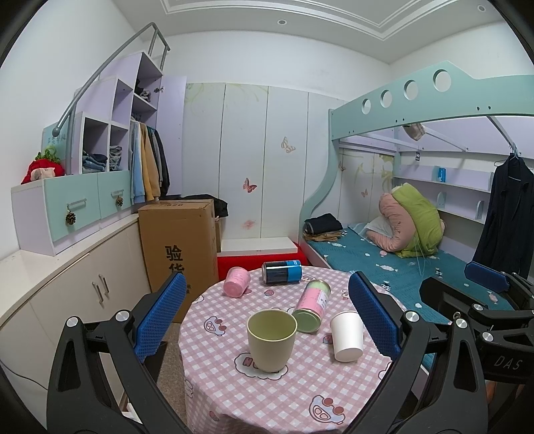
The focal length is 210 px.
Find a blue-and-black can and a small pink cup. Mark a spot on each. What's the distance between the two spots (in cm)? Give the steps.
Blue-and-black can: at (282, 272), depth ≈ 57.3 cm
Small pink cup: at (236, 282), depth ≈ 50.7 cm
Difference across the image ≈ 12.4 cm
Depth difference = 57.3 - 50.7 = 6.6 cm
Distance = √(difference across the image² + depth difference²) = √(12.4² + 6.6²) = 14.0 cm
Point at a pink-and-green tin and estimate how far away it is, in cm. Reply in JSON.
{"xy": [312, 305], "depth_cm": 38.7}
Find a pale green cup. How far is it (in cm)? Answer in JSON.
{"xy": [271, 341], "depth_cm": 25.0}
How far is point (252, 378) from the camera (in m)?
0.268
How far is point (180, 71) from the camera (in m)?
1.473
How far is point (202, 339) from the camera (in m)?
0.354
